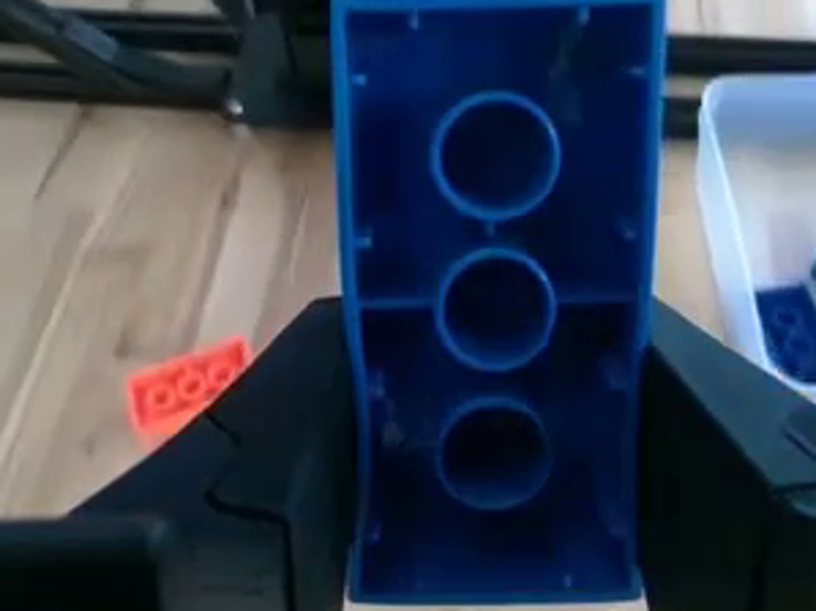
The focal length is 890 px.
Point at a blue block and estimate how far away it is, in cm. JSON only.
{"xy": [498, 85], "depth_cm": 8.5}
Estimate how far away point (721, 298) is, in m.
0.474
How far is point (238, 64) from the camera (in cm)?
57.9
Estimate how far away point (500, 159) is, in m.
0.087
